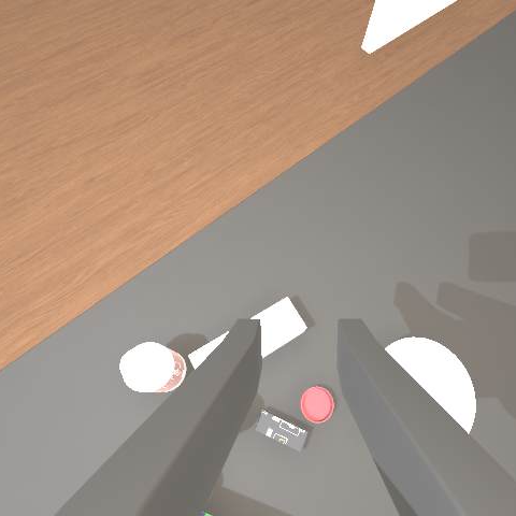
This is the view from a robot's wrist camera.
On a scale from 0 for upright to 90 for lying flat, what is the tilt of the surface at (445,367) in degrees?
6 deg
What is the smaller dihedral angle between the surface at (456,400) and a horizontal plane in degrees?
84 deg
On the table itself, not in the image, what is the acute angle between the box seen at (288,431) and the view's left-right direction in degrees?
26 deg
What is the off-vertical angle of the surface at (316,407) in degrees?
90 deg
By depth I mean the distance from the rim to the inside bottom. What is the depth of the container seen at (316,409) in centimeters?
1.3 cm
